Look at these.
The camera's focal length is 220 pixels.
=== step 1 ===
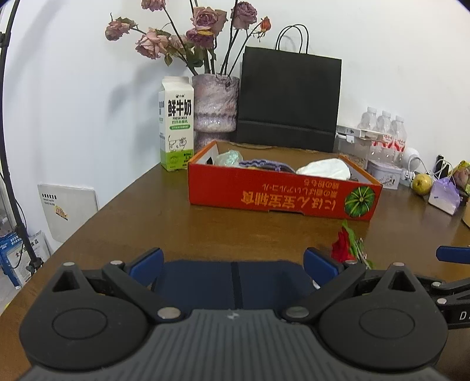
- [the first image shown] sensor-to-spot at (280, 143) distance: 53.5 centimetres
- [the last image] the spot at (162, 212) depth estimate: 33.3 centimetres
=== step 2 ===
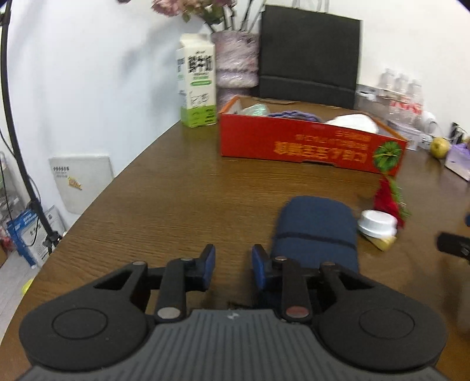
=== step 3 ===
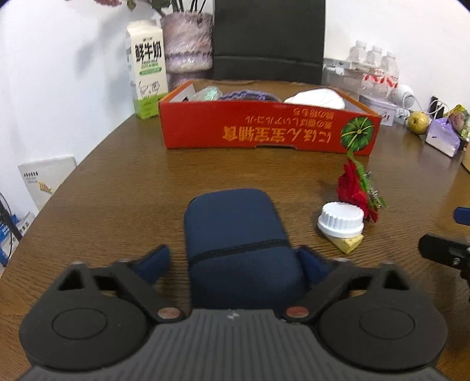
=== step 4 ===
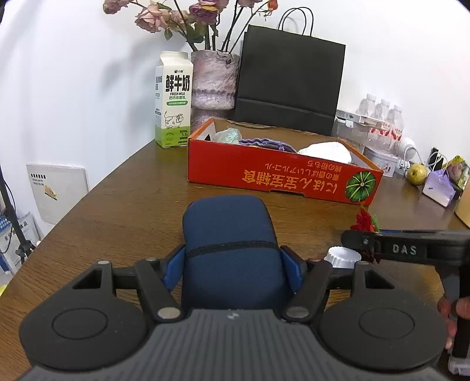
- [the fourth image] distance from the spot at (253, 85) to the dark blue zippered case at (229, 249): 46.2 centimetres
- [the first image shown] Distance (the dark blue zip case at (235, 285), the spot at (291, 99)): 47.4 centimetres
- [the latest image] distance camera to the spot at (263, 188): 34.3 centimetres
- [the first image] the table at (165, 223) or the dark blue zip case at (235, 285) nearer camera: the dark blue zip case
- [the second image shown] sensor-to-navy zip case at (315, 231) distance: 16.8 centimetres
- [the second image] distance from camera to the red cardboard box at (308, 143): 31.8 centimetres
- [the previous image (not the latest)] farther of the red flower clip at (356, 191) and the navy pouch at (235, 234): the red flower clip
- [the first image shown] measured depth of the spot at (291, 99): 49.6 centimetres
